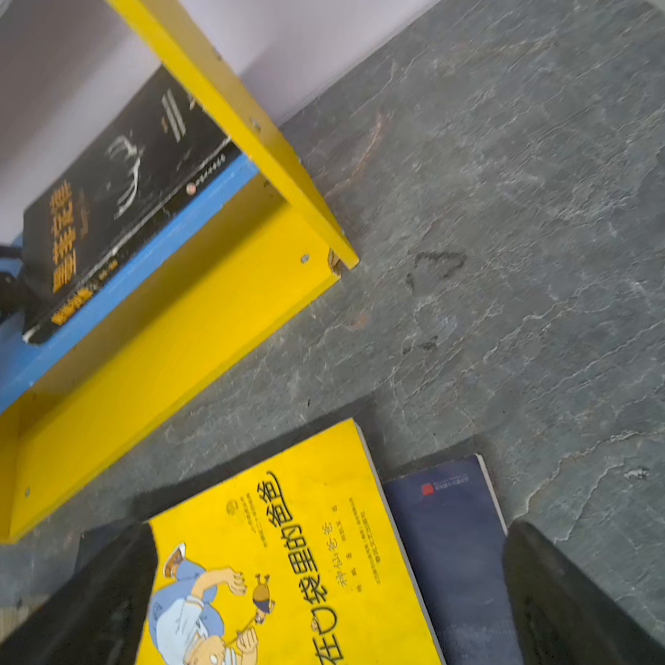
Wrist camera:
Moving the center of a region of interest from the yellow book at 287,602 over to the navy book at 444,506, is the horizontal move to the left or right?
Right.
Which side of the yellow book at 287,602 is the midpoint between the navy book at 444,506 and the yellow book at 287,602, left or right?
Right.
